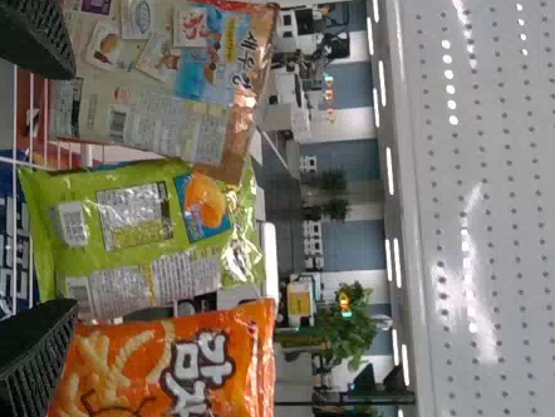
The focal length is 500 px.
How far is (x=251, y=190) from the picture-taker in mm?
524

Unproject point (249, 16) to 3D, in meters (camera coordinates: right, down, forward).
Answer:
(-0.026, -0.175, 0.444)

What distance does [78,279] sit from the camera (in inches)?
17.70

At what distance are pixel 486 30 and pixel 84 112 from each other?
0.408m

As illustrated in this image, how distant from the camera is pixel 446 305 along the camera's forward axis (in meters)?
0.496

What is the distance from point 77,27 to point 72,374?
0.312 metres

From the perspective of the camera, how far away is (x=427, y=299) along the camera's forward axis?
1.629 feet

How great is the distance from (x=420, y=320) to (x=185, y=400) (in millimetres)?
236

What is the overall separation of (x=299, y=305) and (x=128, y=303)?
6.773 metres

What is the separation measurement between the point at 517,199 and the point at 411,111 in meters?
0.137

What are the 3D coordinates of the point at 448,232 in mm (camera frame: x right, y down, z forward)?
(170, 24, 497)

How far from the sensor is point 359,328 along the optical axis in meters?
7.283

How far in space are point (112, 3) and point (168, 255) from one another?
24.1 centimetres

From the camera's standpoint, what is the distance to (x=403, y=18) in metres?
0.511

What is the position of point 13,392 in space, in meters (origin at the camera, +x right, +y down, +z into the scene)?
(-0.067, 0.047, 0.126)

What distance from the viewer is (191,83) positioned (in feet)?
1.447

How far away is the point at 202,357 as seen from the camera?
1.505 ft

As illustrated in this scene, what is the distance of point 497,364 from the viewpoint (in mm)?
491
